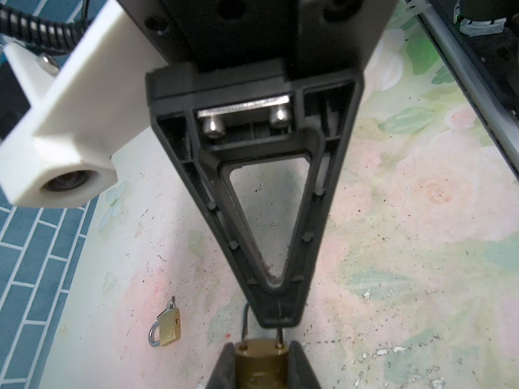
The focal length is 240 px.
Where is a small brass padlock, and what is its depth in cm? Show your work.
Location: (261, 373)
Opposite edges: (235, 354), (287, 354)
Span in the image = 287 − 235 = 52 px
Actual span ≈ 1.8 cm
Distance from the camera = focal length × actual span / span in the image = 240 × 1.8 / 52 = 8.3 cm
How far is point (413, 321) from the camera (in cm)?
18.1
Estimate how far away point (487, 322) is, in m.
0.160
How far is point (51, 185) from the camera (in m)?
0.099
